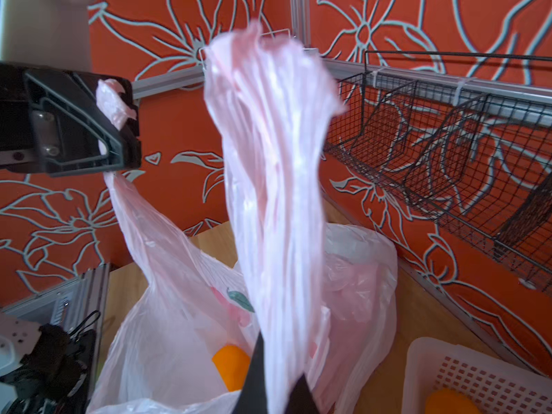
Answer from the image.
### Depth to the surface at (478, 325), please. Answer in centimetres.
47.9 centimetres

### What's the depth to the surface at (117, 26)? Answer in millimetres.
482 millimetres

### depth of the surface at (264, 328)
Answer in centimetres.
8.0 centimetres

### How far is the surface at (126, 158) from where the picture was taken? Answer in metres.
0.154 metres

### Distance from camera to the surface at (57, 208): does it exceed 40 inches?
no

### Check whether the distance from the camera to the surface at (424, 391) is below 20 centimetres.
no

